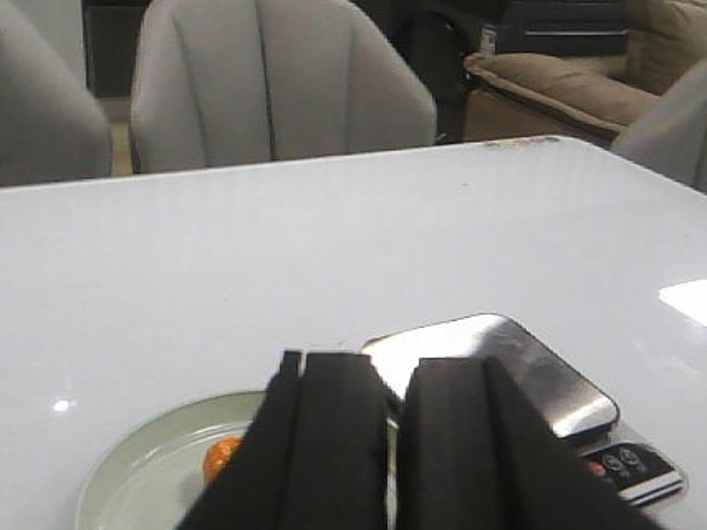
Question: Estimate depth: the spot at pixel (442,156).
Options: 212.2 cm | 106.7 cm
Answer: 106.7 cm

Question: What's the camera's distance to the spot at pixel (297,32)?
Options: 363.9 cm | 127.7 cm | 181.0 cm | 256.7 cm
Answer: 127.7 cm

Question: Which is nearer to the camera, would you say: the spot at pixel (148,512) or the spot at pixel (630,337)?
Options: the spot at pixel (630,337) | the spot at pixel (148,512)
Answer: the spot at pixel (148,512)

Question: For this photo, is the spot at pixel (139,529) or the spot at pixel (153,15) closer to the camera?
Options: the spot at pixel (153,15) | the spot at pixel (139,529)
Answer: the spot at pixel (139,529)

